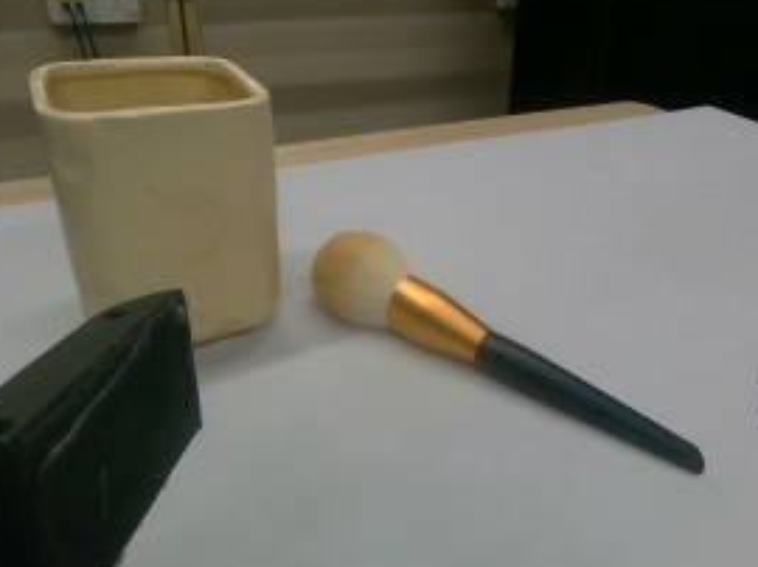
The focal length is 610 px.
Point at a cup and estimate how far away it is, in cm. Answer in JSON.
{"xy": [155, 124], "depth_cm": 21.4}
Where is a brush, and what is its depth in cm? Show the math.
Position in the image: (371, 293)
Edge pixels: (316, 255), (693, 444)
Apparent size = sqrt((693 - 316)^2 + (444 - 255)^2) = 422 px
Actual size ≈ 18.2 cm
Distance from the camera = focal length * actual size / apparent size = 610 * 18.2 / 422 = 26.3 cm
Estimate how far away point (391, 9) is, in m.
1.67
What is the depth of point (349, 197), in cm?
42.2
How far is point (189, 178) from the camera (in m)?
0.23
